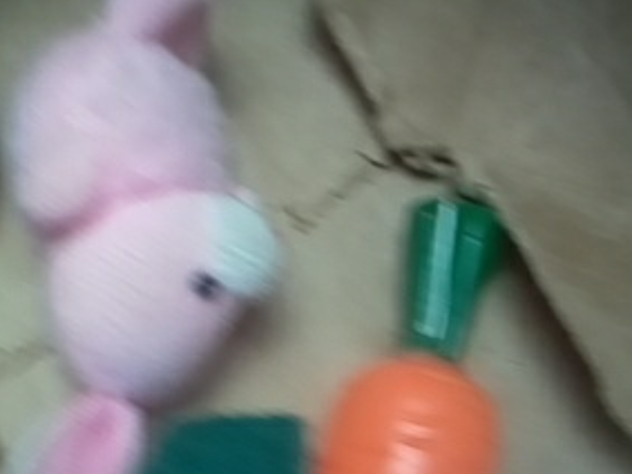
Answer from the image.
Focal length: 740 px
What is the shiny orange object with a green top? A toy carrot
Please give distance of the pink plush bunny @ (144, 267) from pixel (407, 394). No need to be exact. 2 inches.
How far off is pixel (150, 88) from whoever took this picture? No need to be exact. 5 inches.
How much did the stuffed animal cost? I can't tell the stuffed animal's price from the photo.
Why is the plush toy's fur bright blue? The plush toy's fur isn't blue; it is pink.
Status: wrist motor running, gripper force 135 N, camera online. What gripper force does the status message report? The status message reports a gripper force of 135 N.
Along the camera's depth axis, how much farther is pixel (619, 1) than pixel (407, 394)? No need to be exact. 2 inches.
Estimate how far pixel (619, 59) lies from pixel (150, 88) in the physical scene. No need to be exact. 4 inches.
